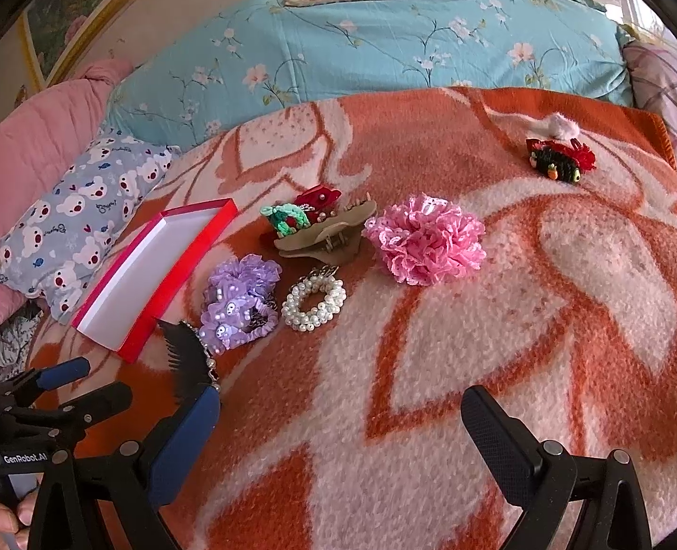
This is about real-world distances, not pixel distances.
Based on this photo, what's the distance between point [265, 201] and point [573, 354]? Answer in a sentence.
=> Point [573, 354] lies at a distance from point [265, 201] of about 42.9 cm.
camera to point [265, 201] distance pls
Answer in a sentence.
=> Relative to the camera, point [265, 201] sits at a depth of 43.5 cm.
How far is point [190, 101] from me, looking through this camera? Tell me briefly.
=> In camera coordinates, point [190, 101] has a depth of 56.9 cm.
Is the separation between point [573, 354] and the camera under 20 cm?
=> yes
